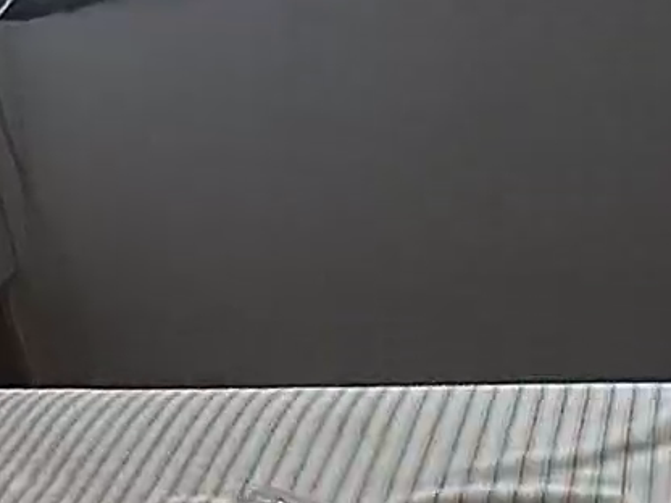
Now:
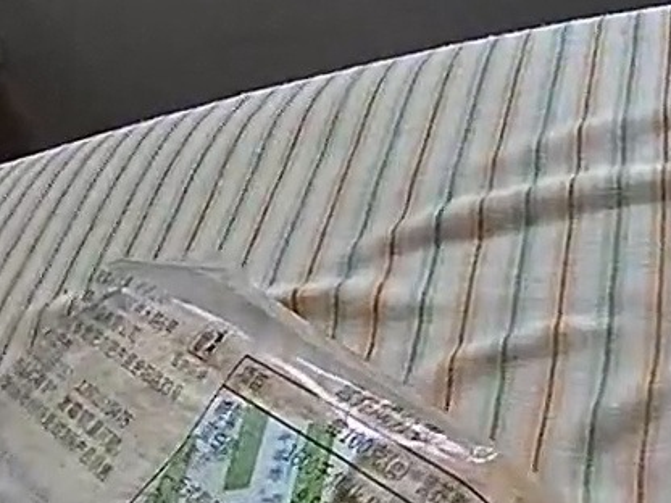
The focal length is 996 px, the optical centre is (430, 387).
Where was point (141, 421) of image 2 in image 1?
out of view
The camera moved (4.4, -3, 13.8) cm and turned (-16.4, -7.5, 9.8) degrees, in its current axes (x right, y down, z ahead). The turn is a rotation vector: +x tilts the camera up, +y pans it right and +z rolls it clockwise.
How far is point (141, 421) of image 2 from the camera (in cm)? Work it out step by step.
In image 1: out of view, so can't triangulate
Estimated depth ≈ 14.1 cm
